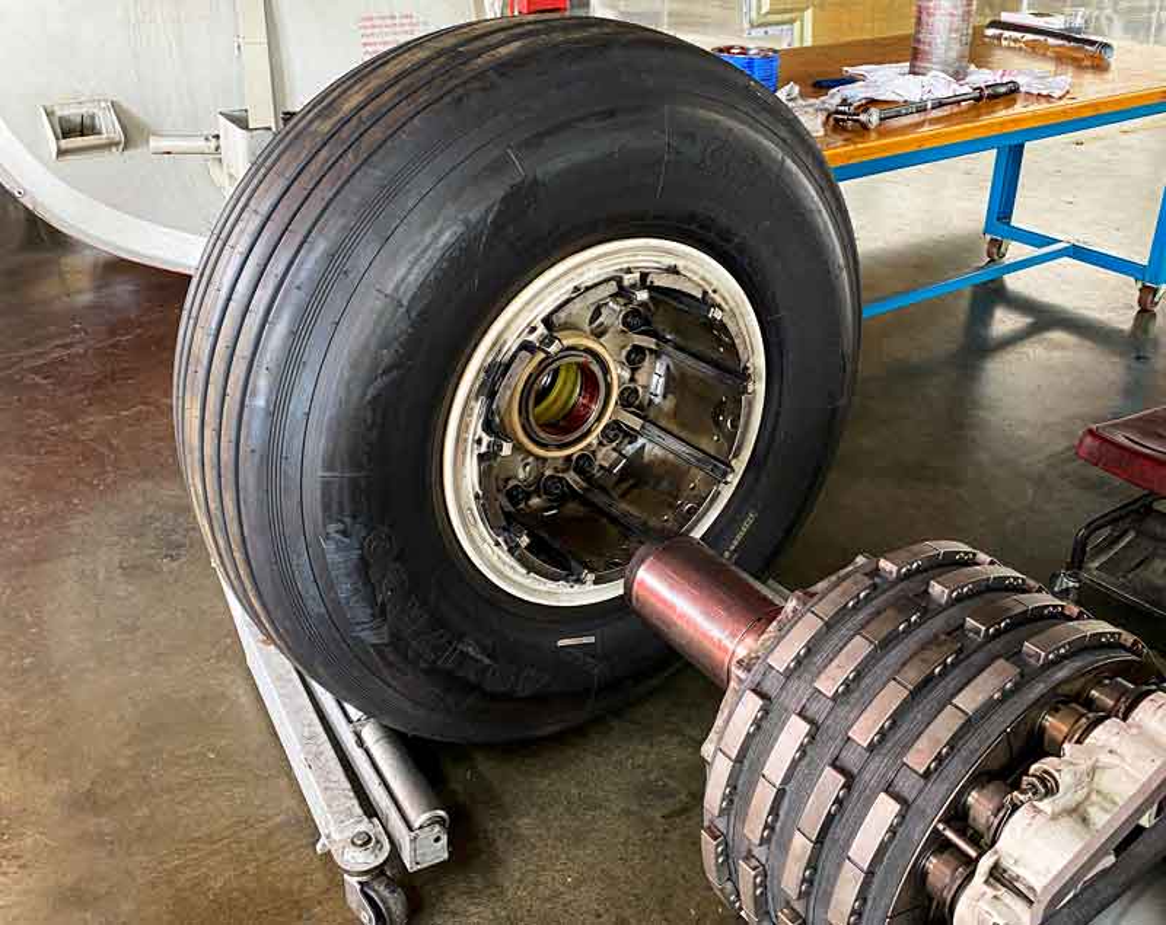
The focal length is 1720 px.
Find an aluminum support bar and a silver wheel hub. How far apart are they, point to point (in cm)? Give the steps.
Aluminum support bar: at (311, 756), depth ≈ 256.3 cm
Silver wheel hub: at (602, 417), depth ≈ 260.6 cm
Gap across the image ≈ 67.0 cm
Depth gap = 260.6 - 256.3 = 4.3 cm
Total distance = sqrt(gap across the image^2 + depth gap^2) = sqrt(67.0^2 + 4.3^2) = 67.1 cm
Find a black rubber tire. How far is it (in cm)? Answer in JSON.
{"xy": [414, 303], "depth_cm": 222.3}
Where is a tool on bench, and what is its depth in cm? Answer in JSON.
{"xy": [923, 105], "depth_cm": 365.6}
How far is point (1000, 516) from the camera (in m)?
3.414
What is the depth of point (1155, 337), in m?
4.373
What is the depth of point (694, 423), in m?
2.733
